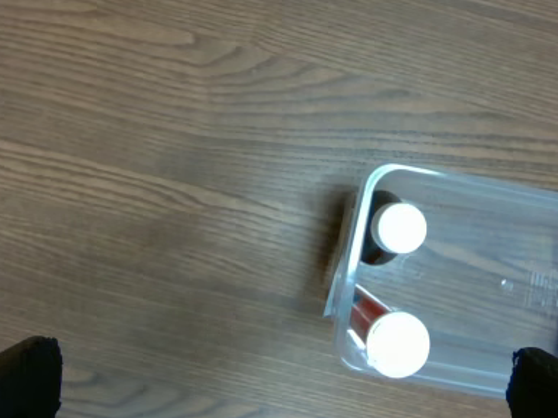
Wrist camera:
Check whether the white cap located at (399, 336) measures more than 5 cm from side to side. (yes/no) No
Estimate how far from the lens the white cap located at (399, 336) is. 0.246 m
